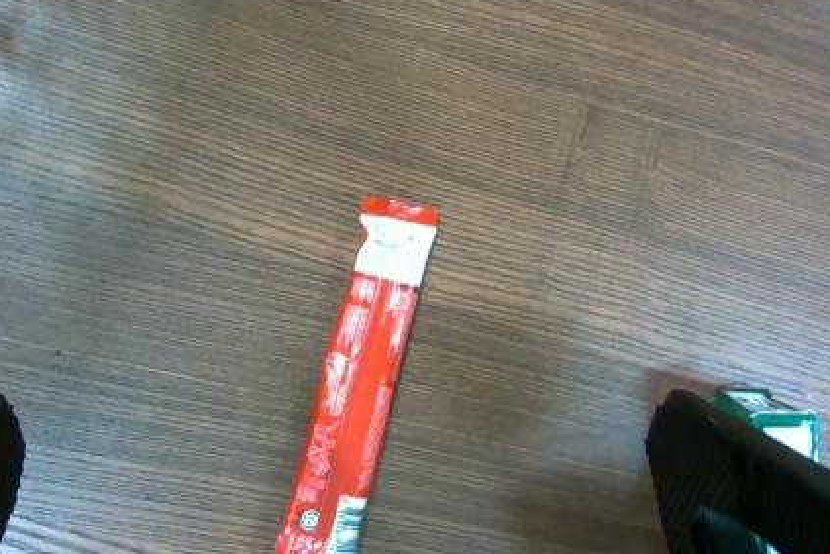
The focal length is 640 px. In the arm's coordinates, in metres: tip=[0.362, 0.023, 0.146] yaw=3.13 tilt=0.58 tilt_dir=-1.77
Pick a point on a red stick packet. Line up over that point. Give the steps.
Red stick packet: pixel (401, 226)
Going straight down, the gripper lands at: (287, 330)
Error right in the image ≈ 0.045 m
Error up in the image ≈ 0.042 m
Image right, in the arm's axes = (cos(yaw), sin(yaw)) = (cos(3.13), sin(3.13)) = (-1.000, 0.012)
Image up, in the arm's axes = (-sin(yaw), cos(yaw)) = (-0.012, -1.000)
Move = error right × image right + error up × image up = 0.045 × (-1.000, 0.012) + 0.042 × (-0.012, -1.000) = (-0.046, -0.041) m
Target = tip + move = (0.362, 0.023) + (-0.046, -0.041) = (0.316, -0.018) m
Length of the move = √((-0.046)² + (-0.041)²) = 0.062 m
Lined up already (within 0.02 m)? 0.062 ≥ 0.02, so no
